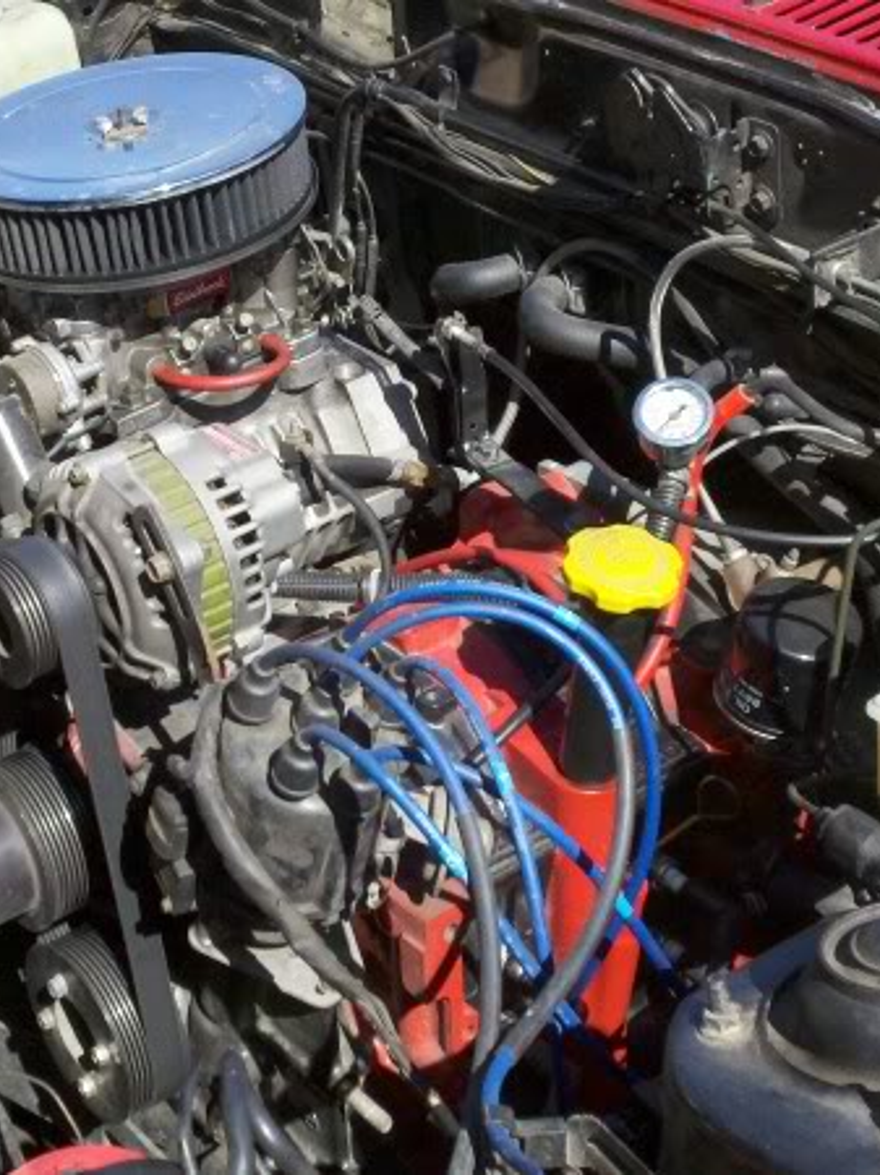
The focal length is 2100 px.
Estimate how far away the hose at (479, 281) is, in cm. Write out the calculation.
Edges: (429, 290), (529, 272)
Physical span ≈ 7.1 cm
Span in the image = √((529 − 429)² + (290 − 272)²) = 102 px
Distance from the camera = focal length × physical span / span in the image = 2100 × 7.1 / 102 = 146.2 cm
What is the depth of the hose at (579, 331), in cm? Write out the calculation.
Edges: (530, 282), (644, 367)
Physical span ≈ 9.5 cm
Span in the image = √((644 − 530)² + (367 − 282)²) = 142 px
Distance from the camera = focal length × physical span / span in the image = 2100 × 9.5 / 142 = 140.5 cm
